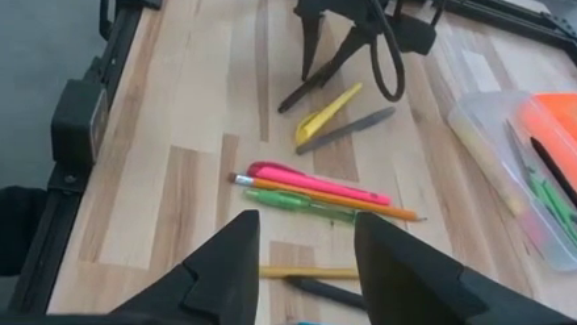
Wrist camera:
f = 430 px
The spot at pixel column 385, row 187: less than 20 cm from camera? Write 1 for yes and 0 for no. Answer: 0
The spot at pixel column 270, row 158: less than 80 cm from camera? Write 1 for yes and 0 for no. Answer: 1
The spot at pixel column 53, row 279: less than 10 cm from camera? Write 1 for yes and 0 for no. Answer: 0
The spot at pixel column 555, row 149: less than 30 cm from camera? Write 1 for yes and 0 for no. Answer: 0
The spot at pixel column 464, row 282: less than 5 cm from camera? Write 1 for yes and 0 for no. Answer: 0
